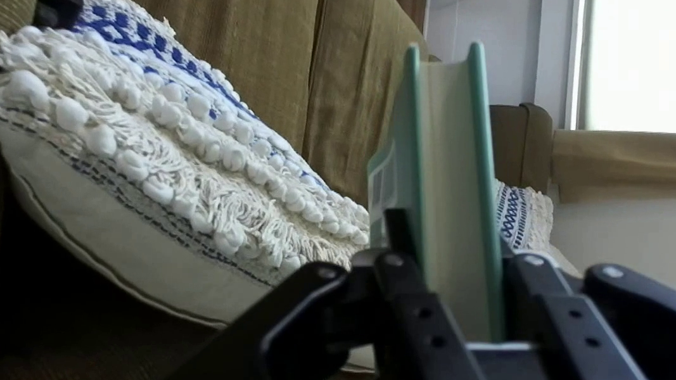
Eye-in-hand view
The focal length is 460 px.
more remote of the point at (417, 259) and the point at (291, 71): the point at (291, 71)
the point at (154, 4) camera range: 22 in
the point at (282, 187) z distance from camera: 13 in
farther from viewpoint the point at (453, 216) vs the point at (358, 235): the point at (358, 235)
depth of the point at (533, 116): 70 in
